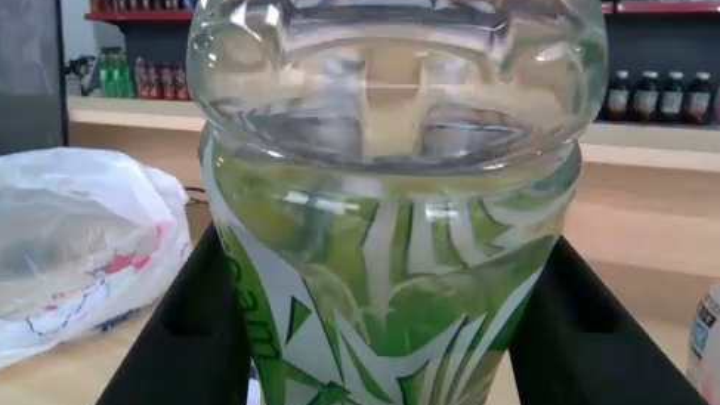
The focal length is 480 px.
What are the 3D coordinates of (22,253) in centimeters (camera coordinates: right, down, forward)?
(-44.7, 6.8, 62.2)

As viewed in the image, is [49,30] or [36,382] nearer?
[36,382]

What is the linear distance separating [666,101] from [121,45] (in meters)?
2.31

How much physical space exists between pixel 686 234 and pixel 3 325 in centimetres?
78.3

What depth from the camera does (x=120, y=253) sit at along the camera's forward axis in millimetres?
656

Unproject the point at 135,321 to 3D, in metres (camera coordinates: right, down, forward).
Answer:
(-0.246, 0.130, 0.518)

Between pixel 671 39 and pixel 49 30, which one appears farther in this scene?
pixel 671 39

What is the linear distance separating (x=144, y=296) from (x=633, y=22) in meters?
1.89

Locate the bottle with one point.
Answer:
(402,238)

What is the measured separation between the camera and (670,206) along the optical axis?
60.2 cm

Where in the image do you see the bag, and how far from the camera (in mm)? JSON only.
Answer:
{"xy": [17, 268], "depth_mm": 607}

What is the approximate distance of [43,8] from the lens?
0.74m

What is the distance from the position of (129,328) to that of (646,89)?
183.9 centimetres

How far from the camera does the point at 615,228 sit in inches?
24.90

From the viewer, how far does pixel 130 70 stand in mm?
2218

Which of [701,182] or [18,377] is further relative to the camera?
[701,182]

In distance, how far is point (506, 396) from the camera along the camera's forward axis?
0.41m

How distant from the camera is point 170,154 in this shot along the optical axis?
0.85 metres

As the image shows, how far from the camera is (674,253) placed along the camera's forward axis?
618 mm
